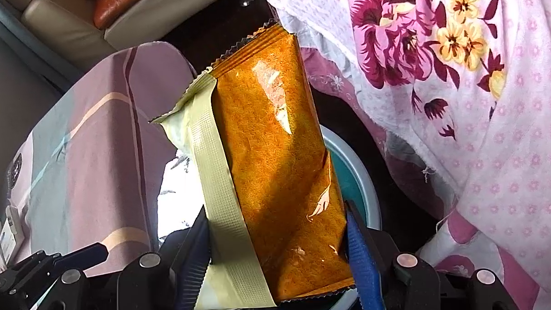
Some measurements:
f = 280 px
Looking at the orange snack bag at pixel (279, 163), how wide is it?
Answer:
Somewhere near 1.5 inches.
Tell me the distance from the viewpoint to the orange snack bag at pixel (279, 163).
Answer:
4.2 inches or so.
